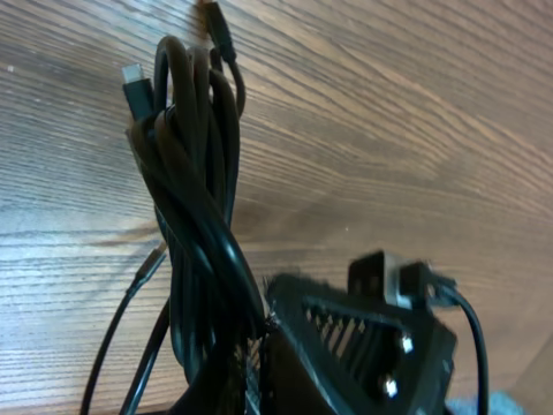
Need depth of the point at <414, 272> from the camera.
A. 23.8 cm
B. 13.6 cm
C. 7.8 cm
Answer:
A. 23.8 cm
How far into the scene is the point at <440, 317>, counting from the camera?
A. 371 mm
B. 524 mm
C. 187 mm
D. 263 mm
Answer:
B. 524 mm
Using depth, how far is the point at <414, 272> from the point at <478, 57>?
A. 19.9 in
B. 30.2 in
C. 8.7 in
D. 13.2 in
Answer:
C. 8.7 in
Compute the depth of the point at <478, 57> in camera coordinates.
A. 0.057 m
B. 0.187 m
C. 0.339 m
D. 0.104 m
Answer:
C. 0.339 m
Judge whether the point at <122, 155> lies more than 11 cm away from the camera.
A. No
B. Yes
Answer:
B. Yes
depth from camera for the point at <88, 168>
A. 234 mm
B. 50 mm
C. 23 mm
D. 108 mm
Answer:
A. 234 mm
